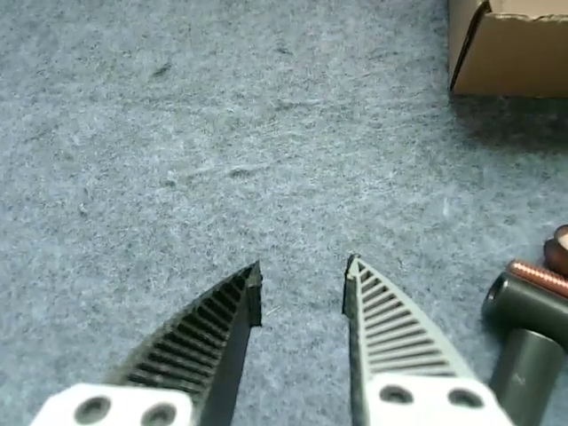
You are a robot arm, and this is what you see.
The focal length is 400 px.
Input: In three-dimensional space, how far apart are pixel 419,219 and pixel 96,300? [mm] A rough figure will do. Answer in JSON.
Output: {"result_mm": 148}
Input: Tell me the distance between the camera and pixel 305,44. [mm] A rough figure will do. Answer in JSON.
Output: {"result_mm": 215}
Input: How far does pixel 432,226 sit from pixel 558,391? [mm] A rough figure will do. Answer in JSON.
Output: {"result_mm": 73}
Input: Compute the depth of pixel 96,300 in camera coordinates. [mm] A rough figure will do. Answer in JSON.
Output: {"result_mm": 182}
Input: Find the distance between pixel 432,226 and the camera. [mm] A rough figure will do. Answer in JSON.
Output: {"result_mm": 170}
Input: Tell which is farther away: pixel 438,367 or pixel 327,146. Answer in JSON.
Output: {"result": "pixel 327,146"}
Input: How far is pixel 305,44 to pixel 327,146? [mm] A rough figure will do. Answer in JSON.
Output: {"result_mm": 64}
